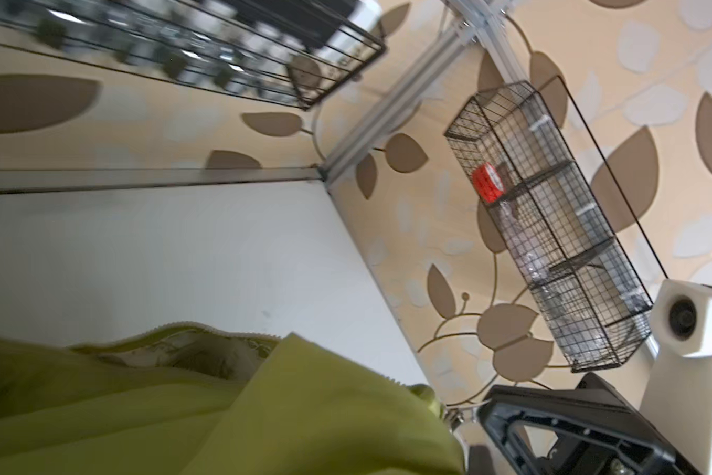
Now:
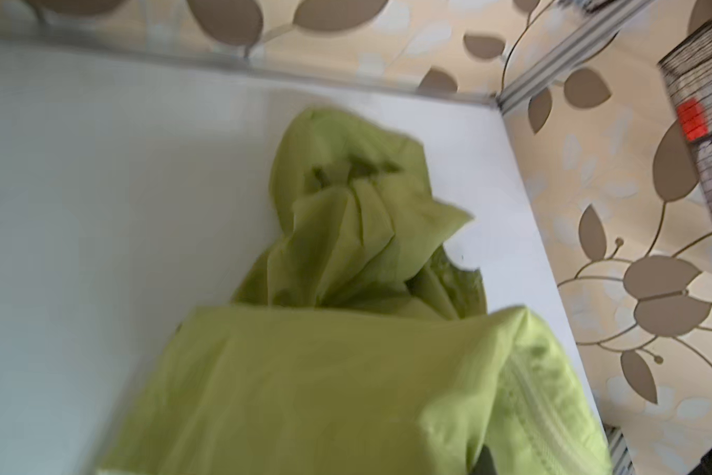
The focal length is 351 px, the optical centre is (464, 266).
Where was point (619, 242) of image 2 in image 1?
[466, 296]
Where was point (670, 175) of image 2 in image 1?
[493, 228]
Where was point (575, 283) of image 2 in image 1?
[435, 343]
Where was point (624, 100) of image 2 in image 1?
[439, 162]
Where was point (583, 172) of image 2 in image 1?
[419, 233]
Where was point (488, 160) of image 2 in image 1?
[311, 237]
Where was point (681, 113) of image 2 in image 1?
[473, 178]
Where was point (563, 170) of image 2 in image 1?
[400, 233]
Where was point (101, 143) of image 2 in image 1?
out of view
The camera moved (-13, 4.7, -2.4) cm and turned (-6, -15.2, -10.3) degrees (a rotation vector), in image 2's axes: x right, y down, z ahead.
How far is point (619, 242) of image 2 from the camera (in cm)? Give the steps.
Same point in image 1: (466, 296)
Lens distortion: small
Corrected for the turn = (466, 296) rotated by (6, 15.2, 10.3) degrees = (559, 268)
Disparity in x = 559 - 619 = -60 px
Pixels from centre = 559 - 464 = 95 px
Depth = (focal length * move right - pixels from centre * move ahead) / disparity = (351 * (-13) - 95 * (-2.4)) / (-60) = (-4563 - (-228)) / (-60) = -4335 / (-60) = 72.2 cm
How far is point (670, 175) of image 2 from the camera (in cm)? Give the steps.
Same point in image 1: (493, 228)
Lens distortion: small
Corrected for the turn = (493, 228) rotated by (6, 15.2, 10.3) degrees = (603, 202)
Disparity in x = 603 - 670 = -67 px
Pixels from centre = 603 - 464 = 139 px
Depth = (focal length * move right - pixels from centre * move ahead) / disparity = (351 * (-13) - 139 * (-2.4)) / (-67) = (-4563 - (-333.6)) / (-67) = -4229.4 / (-67) = 63.1 cm
